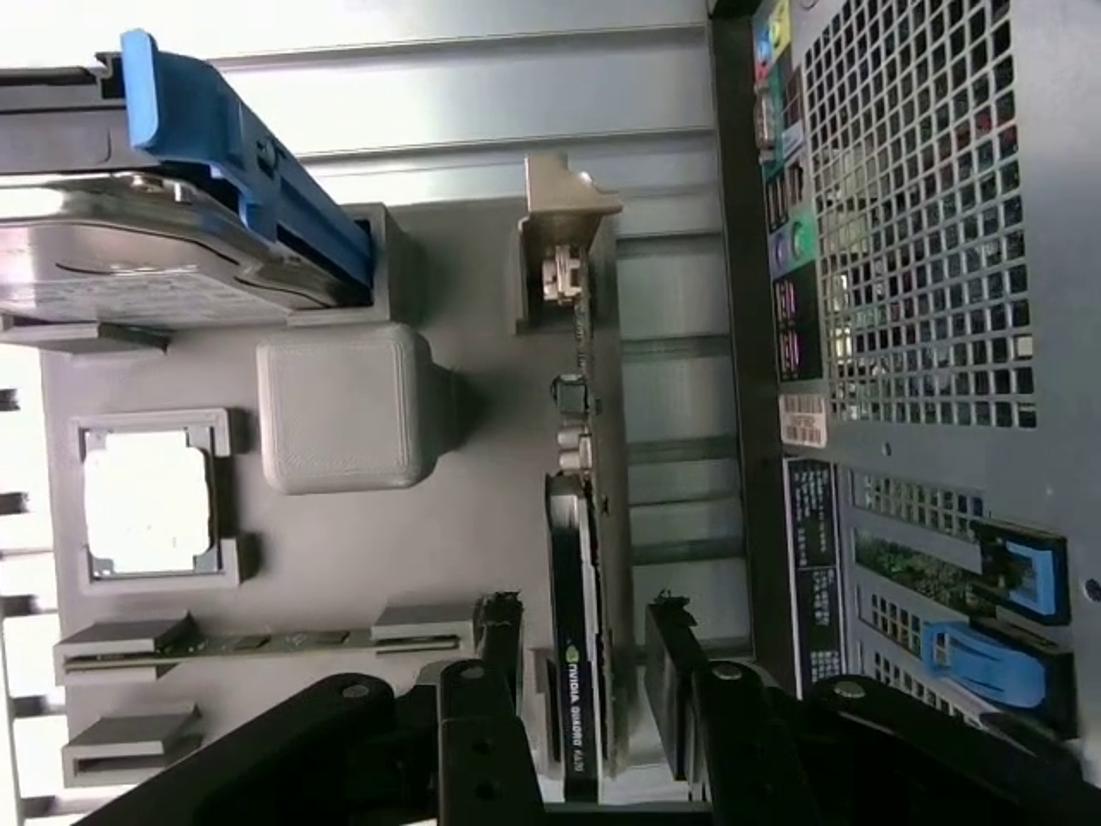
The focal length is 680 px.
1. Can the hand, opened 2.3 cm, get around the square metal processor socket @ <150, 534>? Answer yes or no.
No
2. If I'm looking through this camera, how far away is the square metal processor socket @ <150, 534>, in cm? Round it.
24 cm
